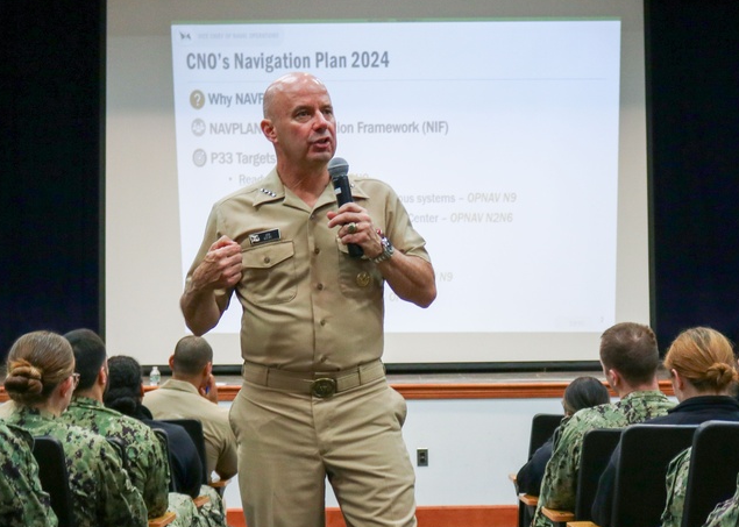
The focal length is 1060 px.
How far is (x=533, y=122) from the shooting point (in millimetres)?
6171

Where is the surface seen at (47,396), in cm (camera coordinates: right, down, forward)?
(-81, 33, 263)

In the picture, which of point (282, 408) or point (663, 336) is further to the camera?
point (663, 336)

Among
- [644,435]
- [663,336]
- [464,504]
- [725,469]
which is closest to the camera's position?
[725,469]

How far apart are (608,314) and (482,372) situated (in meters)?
0.80

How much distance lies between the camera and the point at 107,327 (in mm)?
6108

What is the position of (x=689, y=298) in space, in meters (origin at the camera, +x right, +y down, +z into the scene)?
(2.38, 0.26, 7.92)

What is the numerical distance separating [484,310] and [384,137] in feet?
3.78

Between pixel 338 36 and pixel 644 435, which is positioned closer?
pixel 644 435

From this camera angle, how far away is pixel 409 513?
2185mm

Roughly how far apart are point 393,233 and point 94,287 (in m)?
6.02

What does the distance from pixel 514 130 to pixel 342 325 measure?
412 cm

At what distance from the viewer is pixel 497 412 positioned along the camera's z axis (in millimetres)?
5814

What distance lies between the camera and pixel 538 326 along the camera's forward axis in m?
6.10

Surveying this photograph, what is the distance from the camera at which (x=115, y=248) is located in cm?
614

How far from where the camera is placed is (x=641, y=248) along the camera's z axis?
6.15 meters

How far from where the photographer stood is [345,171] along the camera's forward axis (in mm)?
2274

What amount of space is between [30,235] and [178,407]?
4520 mm

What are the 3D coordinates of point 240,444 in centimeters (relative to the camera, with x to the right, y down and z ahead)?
(-28, 39, 228)

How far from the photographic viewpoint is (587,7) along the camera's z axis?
20.3 feet

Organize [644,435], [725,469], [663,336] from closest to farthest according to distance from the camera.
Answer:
[725,469], [644,435], [663,336]

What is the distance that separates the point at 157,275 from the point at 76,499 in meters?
3.75

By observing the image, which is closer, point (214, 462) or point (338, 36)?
point (214, 462)
